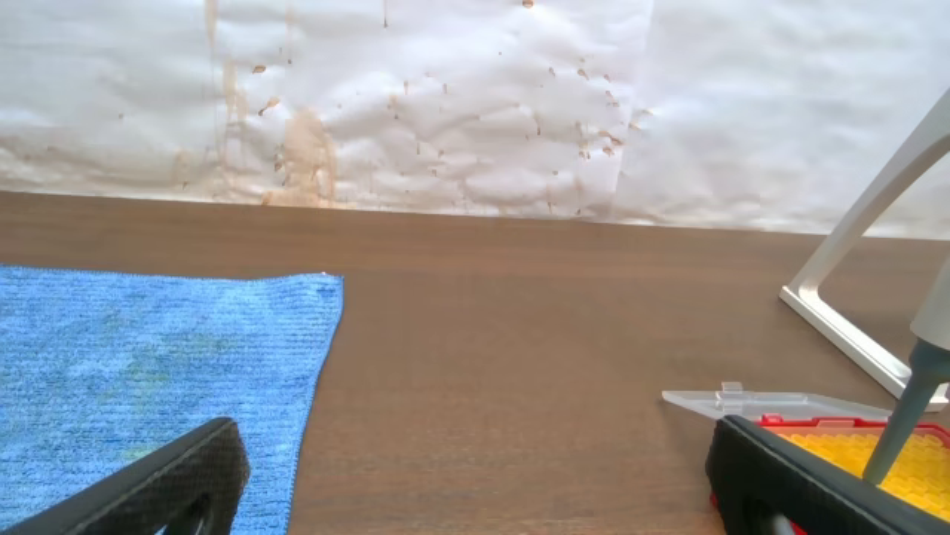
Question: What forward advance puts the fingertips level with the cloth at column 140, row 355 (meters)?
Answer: The cloth at column 140, row 355 is 0.191 meters ahead.

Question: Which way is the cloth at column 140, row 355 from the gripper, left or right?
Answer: That's left.

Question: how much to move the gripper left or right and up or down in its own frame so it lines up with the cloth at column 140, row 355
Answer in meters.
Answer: The gripper should go 0.244 meters to the left and 0.133 meters down.

